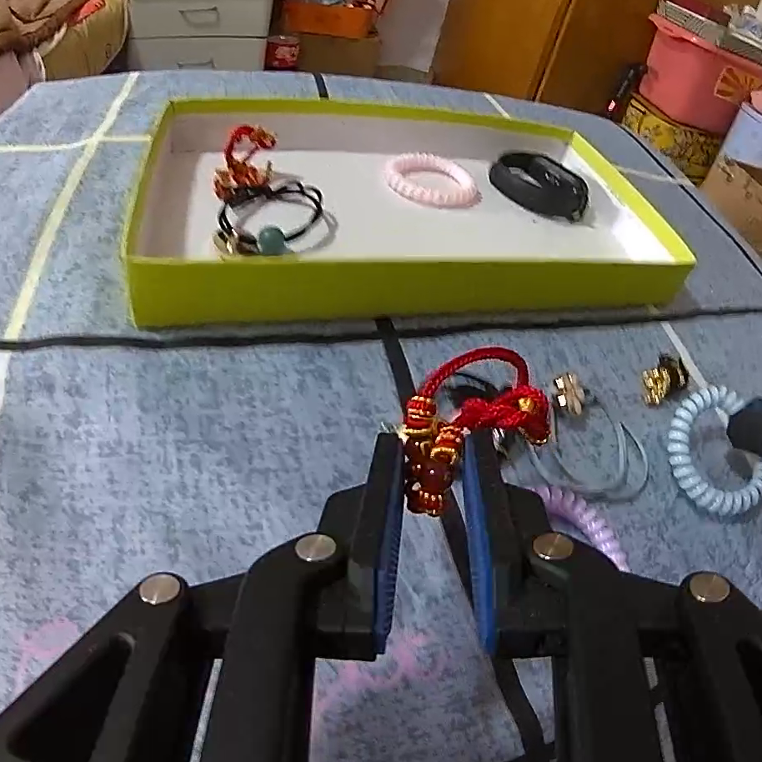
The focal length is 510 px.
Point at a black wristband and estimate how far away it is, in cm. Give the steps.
Pixel: (547, 194)
Edges: (496, 162), (586, 207)
Size in pixels = √((586 - 496)² + (207 - 162)²) = 101 px
Actual size ≈ 6.2 cm
Distance from the camera = focal length × actual size / size in pixels = 510 × 6.2 / 101 = 31.3 cm
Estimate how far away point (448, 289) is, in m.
0.207
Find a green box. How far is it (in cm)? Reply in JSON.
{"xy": [213, 288], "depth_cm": 17.0}
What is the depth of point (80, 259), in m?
0.188
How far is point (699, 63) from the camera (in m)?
0.886
